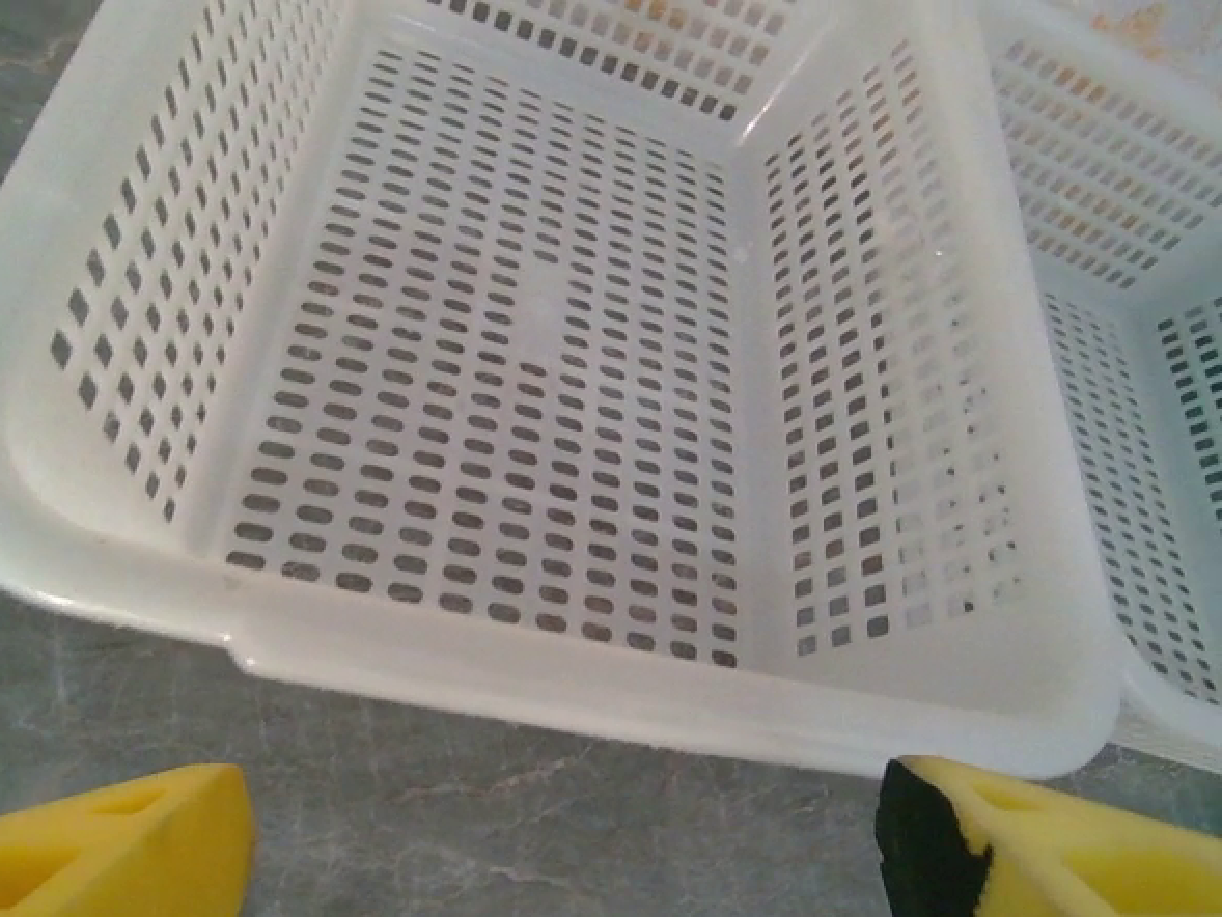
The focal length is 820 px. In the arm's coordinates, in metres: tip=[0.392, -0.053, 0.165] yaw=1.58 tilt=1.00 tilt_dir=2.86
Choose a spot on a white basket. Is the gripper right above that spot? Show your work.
White basket: at (565, 364)
Spot straight below the gripper: (337, 875)
Gap right in the image ≈ 0.062 m
Gap up in the image ≈ 0.176 m
Image right, in the arm's axes = (cos(yaw), sin(yaw)) = (cos(1.58), sin(1.58)) = (-0.009, 1.000)
Image up, in the arm's axes = (-sin(yaw), cos(yaw)) = (-1.000, -0.009)
Move = gap right × image right + gap up × image up = 0.062 × (-0.009, 1.000) + 0.176 × (-1.000, -0.009) = (-0.177, 0.060) m
Goal = tip + move = (0.392, -0.053) + (-0.177, 0.060) = (0.215, 0.007) m
Length of the move = √((-0.177)² + 0.060²) = 0.187 m
Lined up (within 0.02 m)? 0.187 ≥ 0.02, so no
